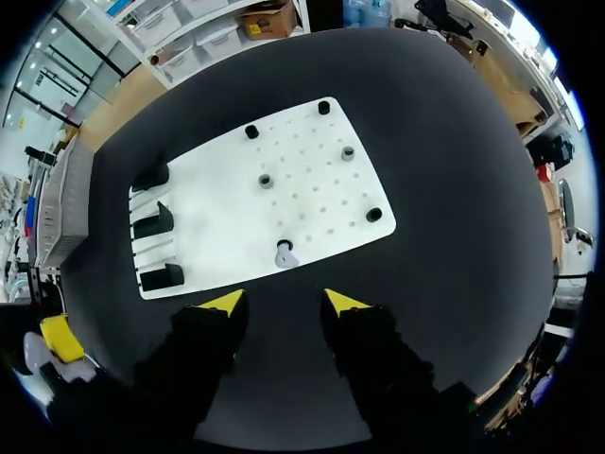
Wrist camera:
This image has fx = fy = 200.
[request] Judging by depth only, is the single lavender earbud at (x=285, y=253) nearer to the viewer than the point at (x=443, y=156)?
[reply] yes
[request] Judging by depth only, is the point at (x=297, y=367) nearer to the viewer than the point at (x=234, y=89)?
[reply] yes
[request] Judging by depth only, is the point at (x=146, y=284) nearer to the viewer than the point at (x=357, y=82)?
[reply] yes
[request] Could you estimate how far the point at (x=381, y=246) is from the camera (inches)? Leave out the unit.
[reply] 6.5
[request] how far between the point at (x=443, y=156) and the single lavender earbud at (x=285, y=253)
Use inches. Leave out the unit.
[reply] 7.9
